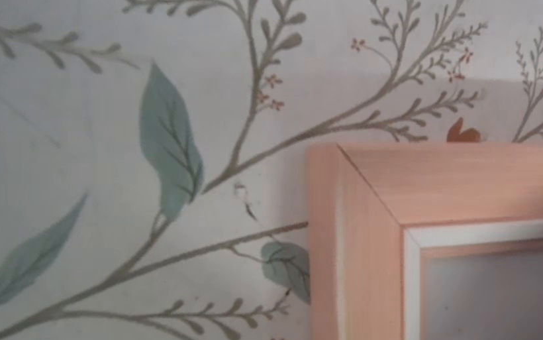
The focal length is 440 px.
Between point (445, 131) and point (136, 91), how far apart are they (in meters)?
0.069

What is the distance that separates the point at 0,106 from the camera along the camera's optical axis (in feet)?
0.308

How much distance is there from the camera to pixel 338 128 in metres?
0.103

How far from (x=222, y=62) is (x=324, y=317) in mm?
55

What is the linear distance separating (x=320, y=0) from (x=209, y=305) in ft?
0.217

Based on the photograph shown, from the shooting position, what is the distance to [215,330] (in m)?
0.099

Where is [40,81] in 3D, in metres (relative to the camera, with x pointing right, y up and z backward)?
(-0.040, 0.014, -0.095)

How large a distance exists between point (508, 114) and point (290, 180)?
2.36 inches

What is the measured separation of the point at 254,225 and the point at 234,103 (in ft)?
0.079

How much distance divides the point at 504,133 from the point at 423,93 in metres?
0.025

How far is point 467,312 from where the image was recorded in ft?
0.327

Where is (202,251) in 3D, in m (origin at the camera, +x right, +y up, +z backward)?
(-0.014, -0.017, -0.099)

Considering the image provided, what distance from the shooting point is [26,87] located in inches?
3.72

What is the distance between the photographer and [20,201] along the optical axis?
0.309ft

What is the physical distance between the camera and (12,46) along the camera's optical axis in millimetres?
94

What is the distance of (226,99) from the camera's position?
99mm

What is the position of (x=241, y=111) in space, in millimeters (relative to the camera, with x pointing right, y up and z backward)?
(-5, 11, -100)

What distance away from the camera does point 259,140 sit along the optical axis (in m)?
0.100
